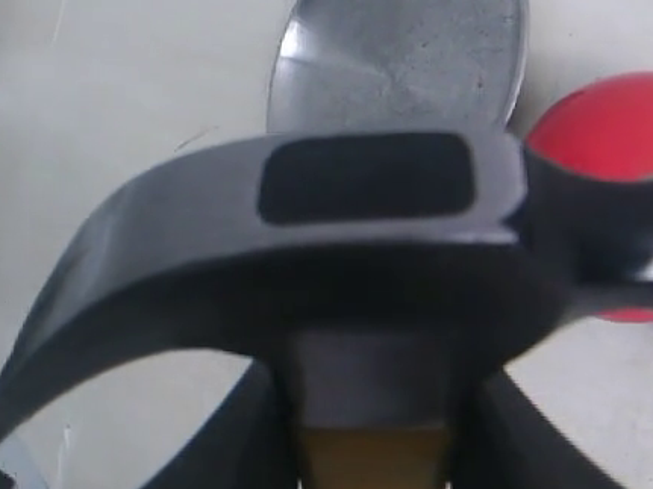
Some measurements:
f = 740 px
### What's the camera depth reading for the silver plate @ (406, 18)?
42 centimetres

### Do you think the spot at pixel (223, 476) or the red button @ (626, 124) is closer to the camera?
the spot at pixel (223, 476)

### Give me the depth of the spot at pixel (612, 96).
25 centimetres

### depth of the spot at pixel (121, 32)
73 centimetres

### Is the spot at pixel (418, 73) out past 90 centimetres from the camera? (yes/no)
no

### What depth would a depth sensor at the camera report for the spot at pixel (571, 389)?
32 centimetres

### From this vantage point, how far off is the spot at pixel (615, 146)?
24 centimetres

